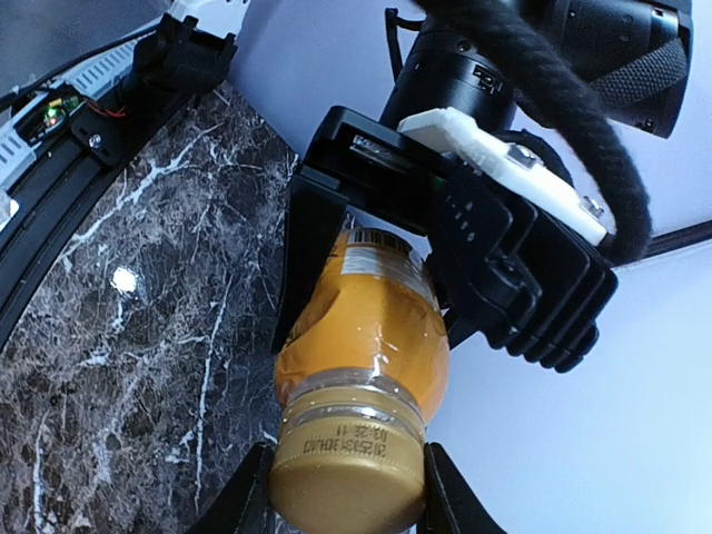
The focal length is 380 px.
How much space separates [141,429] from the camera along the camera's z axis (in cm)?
30.9

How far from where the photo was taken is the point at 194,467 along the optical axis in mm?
339

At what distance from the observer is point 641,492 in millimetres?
420

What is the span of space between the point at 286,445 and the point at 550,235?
0.239ft

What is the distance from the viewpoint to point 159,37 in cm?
27.9

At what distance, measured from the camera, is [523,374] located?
0.703 m

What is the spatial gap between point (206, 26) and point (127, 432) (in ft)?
1.262

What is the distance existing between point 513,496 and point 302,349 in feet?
2.222

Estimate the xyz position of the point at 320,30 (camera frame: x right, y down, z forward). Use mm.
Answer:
(-36, -345, 481)

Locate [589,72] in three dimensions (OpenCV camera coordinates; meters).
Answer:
(0.091, -0.073, 0.110)

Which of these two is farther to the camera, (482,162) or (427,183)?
(427,183)

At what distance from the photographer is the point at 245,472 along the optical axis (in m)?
0.076

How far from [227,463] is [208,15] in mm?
456

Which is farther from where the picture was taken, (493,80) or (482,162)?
(493,80)

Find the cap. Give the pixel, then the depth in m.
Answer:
[347, 476], 0.074 m

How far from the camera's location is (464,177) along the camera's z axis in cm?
8.5

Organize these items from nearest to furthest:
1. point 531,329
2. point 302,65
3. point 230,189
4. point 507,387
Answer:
point 531,329 → point 230,189 → point 302,65 → point 507,387

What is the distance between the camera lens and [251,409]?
421 millimetres
